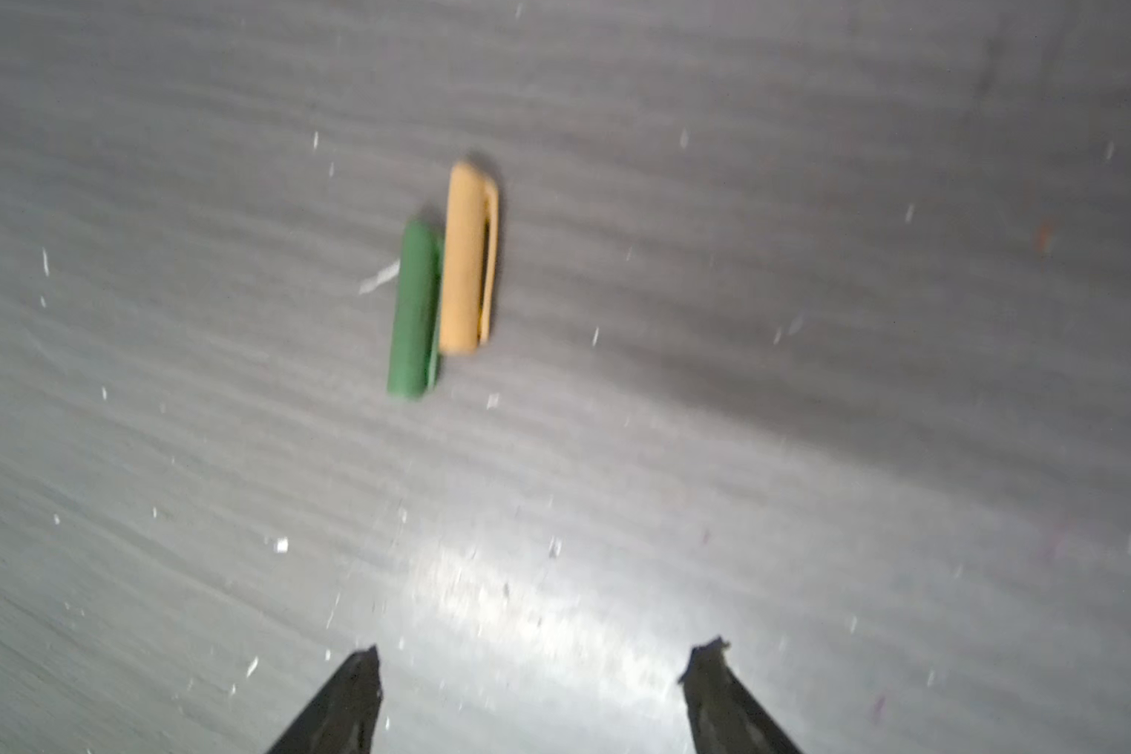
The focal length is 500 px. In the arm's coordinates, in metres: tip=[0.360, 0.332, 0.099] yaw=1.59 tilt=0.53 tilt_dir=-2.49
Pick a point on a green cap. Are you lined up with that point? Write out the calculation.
Green cap: at (415, 311)
Spot straight below the gripper: (609, 535)
Offset right in the picture ≈ -0.064 m
Offset up in the picture ≈ 0.072 m
Picture right, in the arm's axes = (cos(yaw), sin(yaw)) = (cos(1.59), sin(1.59)) = (-0.019, 1.000)
Picture up, in the arm's axes = (-sin(yaw), cos(yaw)) = (-1.000, -0.019)
Move = offset right × picture right + offset up × picture up = -0.064 × (-0.019, 1.000) + 0.072 × (-1.000, -0.019) = (-0.071, -0.065) m
Target = tip + move = (0.360, 0.332) + (-0.071, -0.065) = (0.289, 0.267) m
Distance to move = √((-0.071)² + (-0.065)²) = 0.096 m
Lined up (within 0.02 m)? 0.096 ≥ 0.02, so no
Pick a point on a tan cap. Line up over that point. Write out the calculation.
Tan cap: at (467, 257)
Spot straight below the gripper: (609, 535)
Offset right in the picture ≈ -0.044 m
Offset up in the picture ≈ 0.089 m
Picture right, in the arm's axes = (cos(yaw), sin(yaw)) = (cos(1.59), sin(1.59)) = (-0.019, 1.000)
Picture up, in the arm's axes = (-sin(yaw), cos(yaw)) = (-1.000, -0.019)
Move = offset right × picture right + offset up × picture up = -0.044 × (-0.019, 1.000) + 0.089 × (-1.000, -0.019) = (-0.088, -0.046) m
Target = tip + move = (0.360, 0.332) + (-0.088, -0.046) = (0.272, 0.286) m
Distance to move = √((-0.088)² + (-0.046)²) = 0.099 m
Lined up before moving (within 0.02 m)? 0.099 ≥ 0.02, so no
